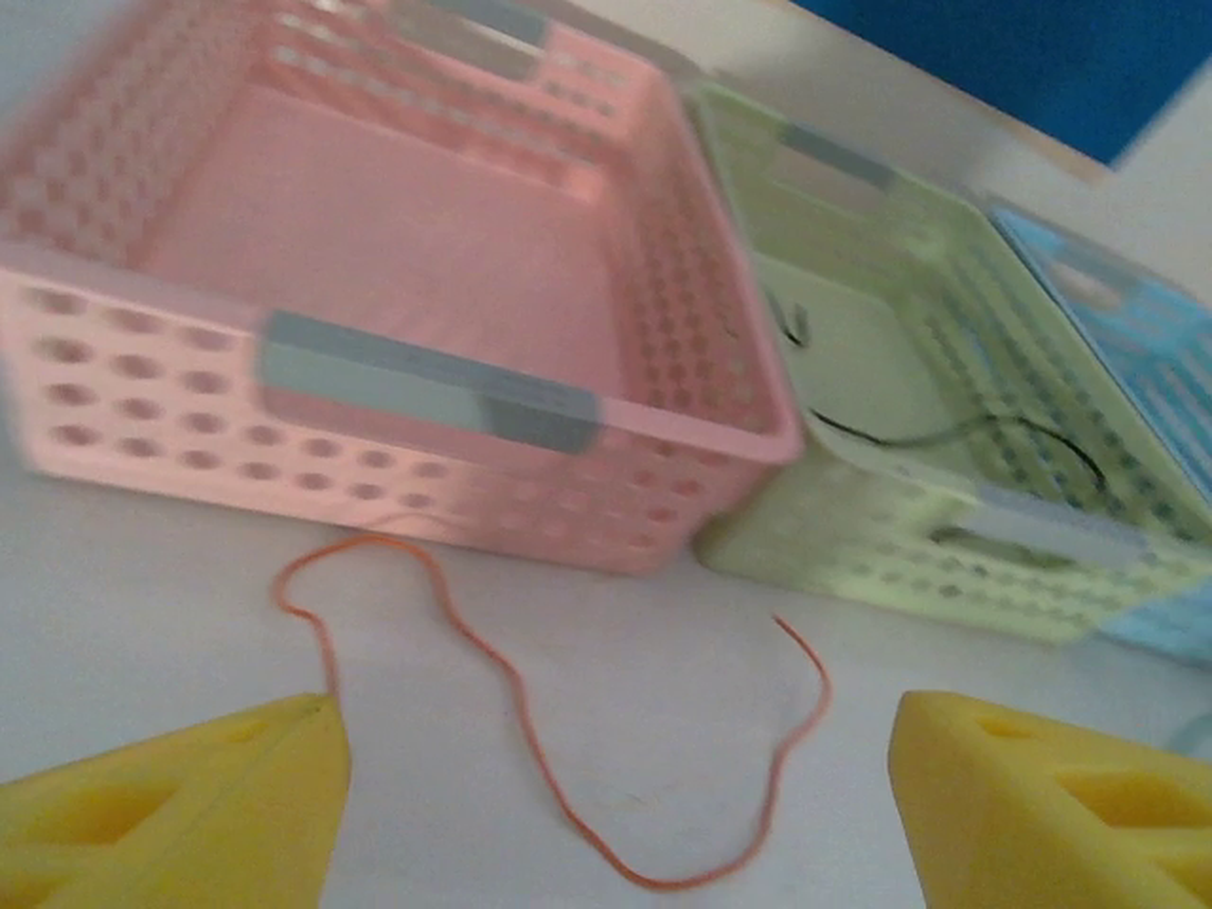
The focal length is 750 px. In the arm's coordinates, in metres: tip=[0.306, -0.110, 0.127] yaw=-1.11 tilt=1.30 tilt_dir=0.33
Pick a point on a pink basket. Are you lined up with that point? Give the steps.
Pink basket: pixel (334, 273)
Going straight down, the gripper lands: below the picture
Gap right in the picture ≈ -0.078 m
Gap up in the picture ≈ 0.227 m
Picture right, in the arm's axes = (cos(yaw), sin(yaw)) = (cos(-1.11), sin(-1.11)) = (0.445, -0.896)
Picture up, in the arm's axes = (-sin(yaw), cos(yaw)) = (0.896, 0.445)
Move = gap right · picture right + gap up · picture up = -0.078 · (0.445, -0.896) + 0.227 · (0.896, 0.445) = (0.169, 0.171) m
Goal = tip + move = (0.306, -0.110) + (0.169, 0.171) = (0.475, 0.061) m
Distance to move = √(0.169² + 0.171²) = 0.240 m
Lined up (within 0.02 m)? 0.240 ≥ 0.02, so no
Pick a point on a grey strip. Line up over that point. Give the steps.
Grey strip: pixel (802, 141)
Going straight down, the gripper lands: below the picture
Gap right in the picture ≈ 0.133 m
Gap up in the picture ≈ 0.400 m
Picture right, in the arm's axes = (cos(yaw), sin(yaw)) = (cos(-1.11), sin(-1.11)) = (0.445, -0.896)
Picture up, in the arm's axes = (-sin(yaw), cos(yaw)) = (0.896, 0.445)
Move = gap right · picture right + gap up · picture up = 0.133 · (0.445, -0.896) + 0.400 · (0.896, 0.445) = (0.418, 0.059) m
Goal = tip + move = (0.306, -0.110) + (0.418, 0.059) = (0.724, -0.051) m
Distance to move = √(0.418² + 0.059²) = 0.422 m
Lined up before moving (within 0.02 m)? 0.422 ≥ 0.02, so no
